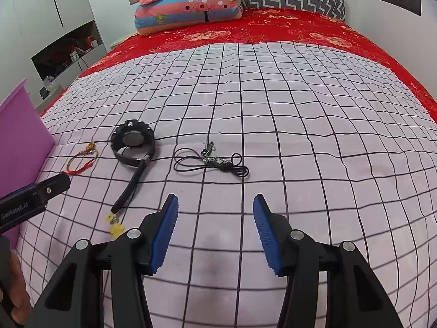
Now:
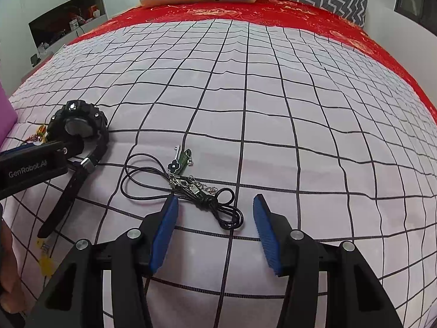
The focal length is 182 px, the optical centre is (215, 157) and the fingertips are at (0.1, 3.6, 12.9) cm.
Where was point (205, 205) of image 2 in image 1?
[226, 169]
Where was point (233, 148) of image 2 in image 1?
[238, 138]
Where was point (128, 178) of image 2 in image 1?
[177, 163]
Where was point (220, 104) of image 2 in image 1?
[226, 114]
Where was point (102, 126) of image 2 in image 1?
[153, 135]
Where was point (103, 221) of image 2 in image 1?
[164, 190]
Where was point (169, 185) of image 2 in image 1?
[203, 162]
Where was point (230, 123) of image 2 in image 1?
[234, 124]
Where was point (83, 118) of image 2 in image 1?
[138, 131]
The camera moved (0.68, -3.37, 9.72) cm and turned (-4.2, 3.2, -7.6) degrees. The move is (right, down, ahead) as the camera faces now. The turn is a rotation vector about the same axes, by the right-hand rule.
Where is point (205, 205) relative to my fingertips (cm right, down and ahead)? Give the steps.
In image 1: (226, 169)
Lens distortion: small
Corrected for the turn = (226, 169) rotated by (4.2, -3.2, 7.6) degrees = (215, 156)
Parallax in y = 156 − 205 = -49 px
Pixels from centre = 156 − 157 = -1 px
Depth = (focal length × move down − pixels from centre × move ahead) / parallax = (182 × (-3.37) − (-1) × 9.72) / (-49) = (-613.34 − (-9.72)) / (-49) = -603.62 / (-49) = 12.3 cm
Right of the camera = (x − centre x) × depth / focal length = (205 − 215) × 12.3 / 182 = -0.7 cm
Down from the camera = (y − centre y) × depth / focal length = (205 − 157) × 12.3 / 182 = 3.2 cm
From the fingertips = (right, down, depth) − fingertips = (-0.7, 3.2, 12.3) − (0.1, 3.6, 12.9) = (-0.8, -0.4, -0.6) cm
Would closing now pinch that exact spot? yes
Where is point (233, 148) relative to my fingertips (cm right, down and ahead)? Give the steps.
In image 1: (238, 138)
Lens distortion: small
Corrected for the turn = (238, 138) rotated by (4.2, -3.2, 7.6) degrees = (231, 127)
Parallax in y = 127 − 148 = -21 px
Pixels from centre = 127 − 157 = -30 px
Depth = (focal length × move down − pixels from centre × move ahead) / parallax = (182 × (-3.37) − (-30) × 9.72) / (-21) = (-613.34 − (-291.6)) / (-21) = -321.74 / (-21) = 15.3 cm
Right of the camera = (x − centre x) × depth / focal length = (233 − 215) × 15.3 / 182 = 1.5 cm
Down from the camera = (y − centre y) × depth / focal length = (148 − 157) × 15.3 / 182 = -0.8 cm
From the fingertips = (right, down, depth) − fingertips = (1.5, -0.8, 15.3) − (0.1, 3.6, 12.9) = (1.4, -4.4, 2.4) cm
Would closing now pinch that exact spot? no
